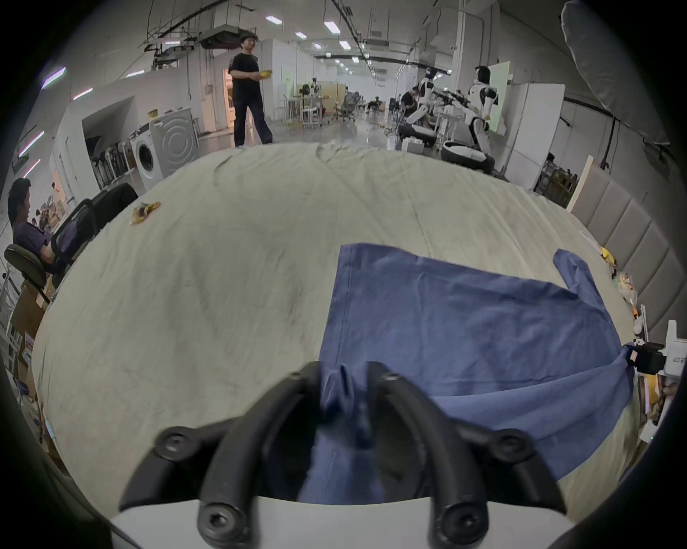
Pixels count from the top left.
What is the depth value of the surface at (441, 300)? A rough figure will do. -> ~22cm.
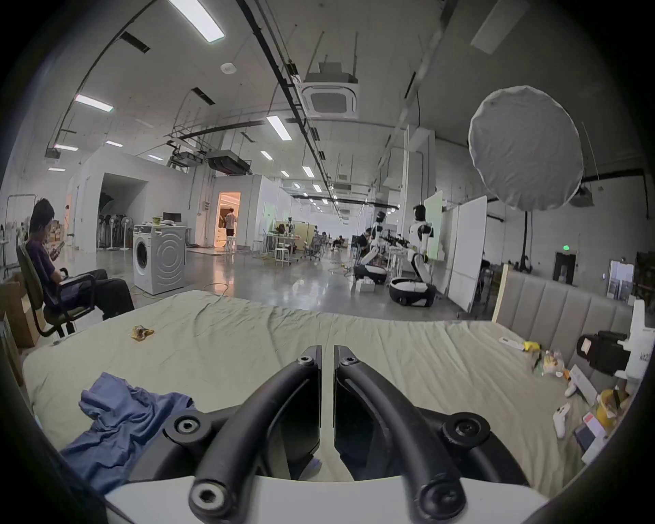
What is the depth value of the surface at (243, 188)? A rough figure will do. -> ~659cm.
